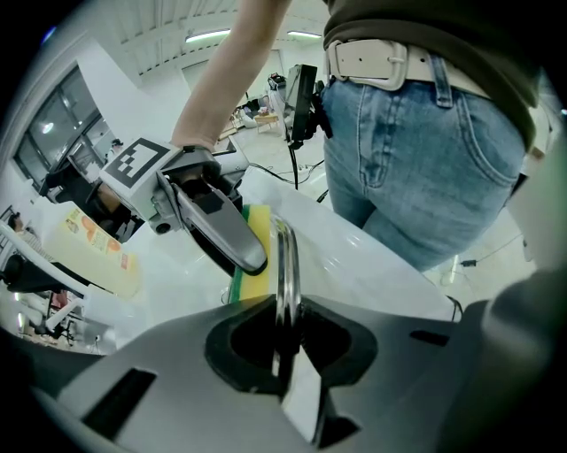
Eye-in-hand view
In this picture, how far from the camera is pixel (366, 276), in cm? Approximately 15.9 cm.
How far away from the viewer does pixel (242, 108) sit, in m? Approximately 2.685 m.
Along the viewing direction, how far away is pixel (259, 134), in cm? Approximately 247.8 cm.
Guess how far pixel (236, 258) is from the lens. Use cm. Approximately 9.4 cm.
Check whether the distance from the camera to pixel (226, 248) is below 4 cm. No.
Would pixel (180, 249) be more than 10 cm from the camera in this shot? Yes.
